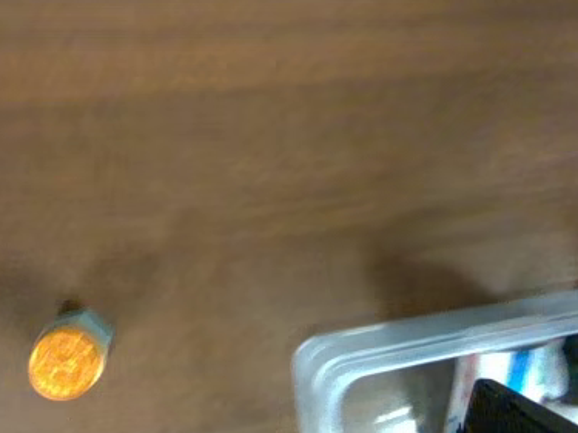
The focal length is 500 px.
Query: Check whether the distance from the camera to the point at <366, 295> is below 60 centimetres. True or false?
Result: true
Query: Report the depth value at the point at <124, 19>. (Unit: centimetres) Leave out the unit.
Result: 31.6
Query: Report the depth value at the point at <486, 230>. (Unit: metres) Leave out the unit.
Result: 0.379
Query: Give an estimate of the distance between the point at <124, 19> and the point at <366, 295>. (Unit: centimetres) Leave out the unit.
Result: 24.6
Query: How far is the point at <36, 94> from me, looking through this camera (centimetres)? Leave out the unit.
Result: 30.2
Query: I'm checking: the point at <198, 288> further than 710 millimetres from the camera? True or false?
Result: false
